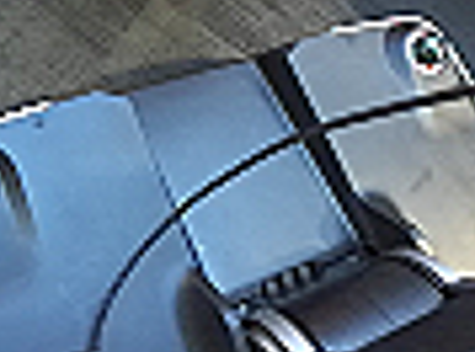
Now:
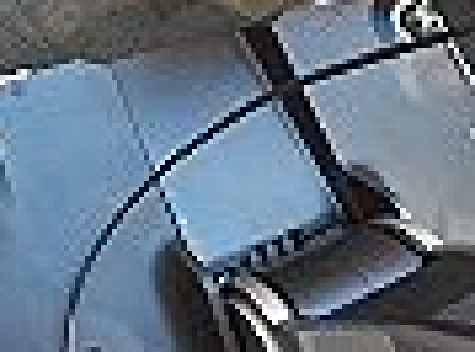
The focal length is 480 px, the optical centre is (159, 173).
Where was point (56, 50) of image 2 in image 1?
hidden
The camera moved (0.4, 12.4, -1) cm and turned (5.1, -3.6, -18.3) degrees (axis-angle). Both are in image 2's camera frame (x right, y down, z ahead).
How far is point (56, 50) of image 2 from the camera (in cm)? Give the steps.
In image 1: hidden, so can't triangulate
Depth ≈ 74.0 cm
